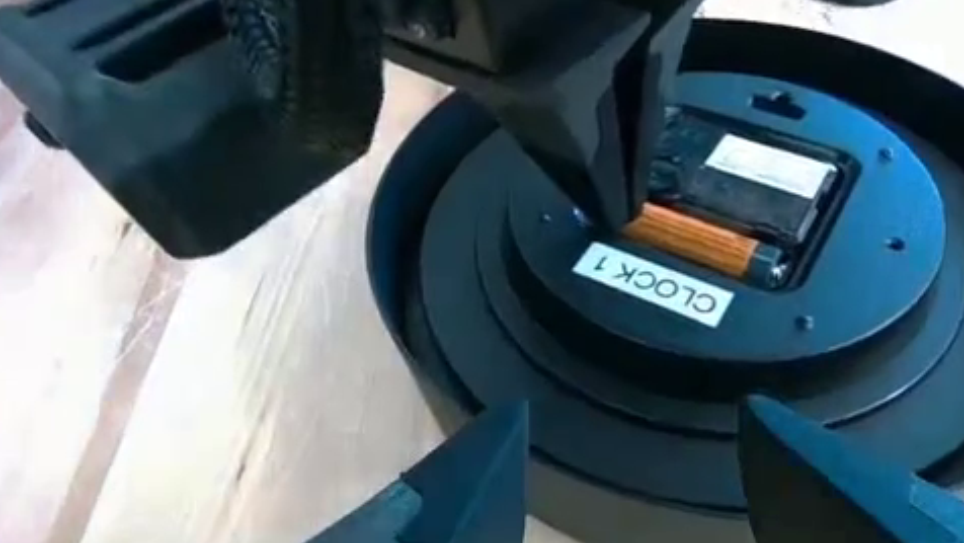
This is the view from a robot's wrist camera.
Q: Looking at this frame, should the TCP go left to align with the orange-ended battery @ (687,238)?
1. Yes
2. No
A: 2.
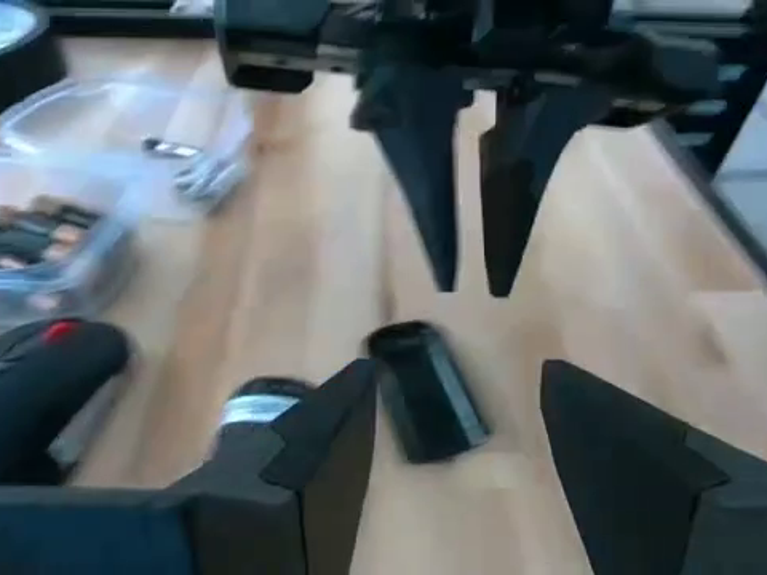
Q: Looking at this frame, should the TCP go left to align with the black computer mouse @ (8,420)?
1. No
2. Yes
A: 2.
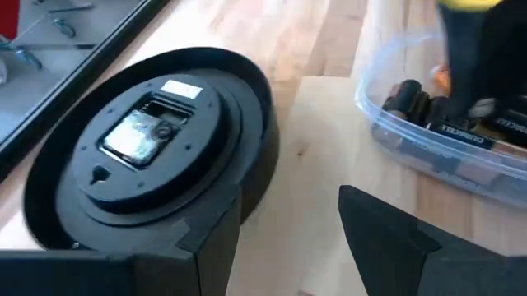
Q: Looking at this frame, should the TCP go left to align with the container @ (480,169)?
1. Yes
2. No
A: 2.
